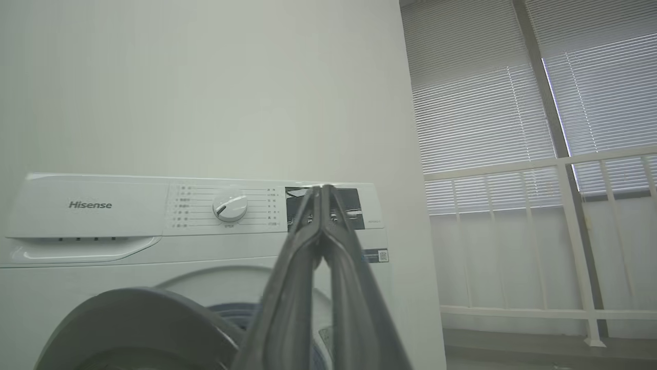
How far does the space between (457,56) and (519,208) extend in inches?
42.53

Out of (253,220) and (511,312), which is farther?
(511,312)

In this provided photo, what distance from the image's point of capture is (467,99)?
1.664 metres

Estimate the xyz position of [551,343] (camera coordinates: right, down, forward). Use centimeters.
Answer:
(129.0, 94.8, 135.8)

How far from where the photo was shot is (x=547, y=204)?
1.442 metres

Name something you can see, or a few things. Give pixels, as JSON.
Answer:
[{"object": "door", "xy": [138, 318]}]

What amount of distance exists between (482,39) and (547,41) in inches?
14.58

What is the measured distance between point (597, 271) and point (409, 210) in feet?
3.799

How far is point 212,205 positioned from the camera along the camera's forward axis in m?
0.430

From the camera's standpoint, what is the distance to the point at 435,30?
1.759 m

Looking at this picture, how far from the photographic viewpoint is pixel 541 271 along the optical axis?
1434mm

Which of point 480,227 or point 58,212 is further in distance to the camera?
point 480,227

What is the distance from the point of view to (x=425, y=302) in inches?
46.53

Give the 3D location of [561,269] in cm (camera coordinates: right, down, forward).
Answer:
(137.1, 53.0, 139.8)

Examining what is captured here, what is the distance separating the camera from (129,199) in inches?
15.57

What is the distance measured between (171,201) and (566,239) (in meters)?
1.943

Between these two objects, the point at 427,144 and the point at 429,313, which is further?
the point at 427,144

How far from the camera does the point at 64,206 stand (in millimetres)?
364
